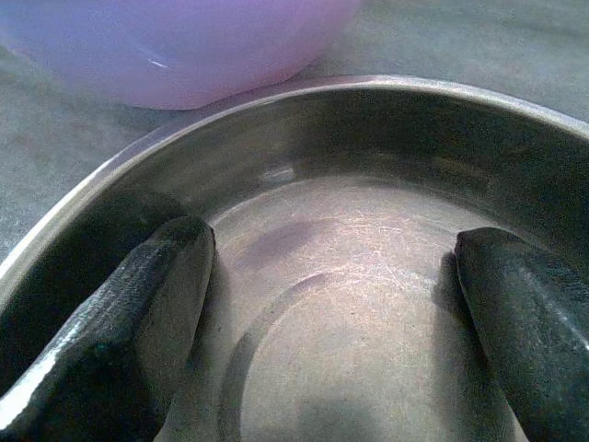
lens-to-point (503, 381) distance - 71 millimetres
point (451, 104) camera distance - 93 millimetres
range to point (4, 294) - 68 millimetres
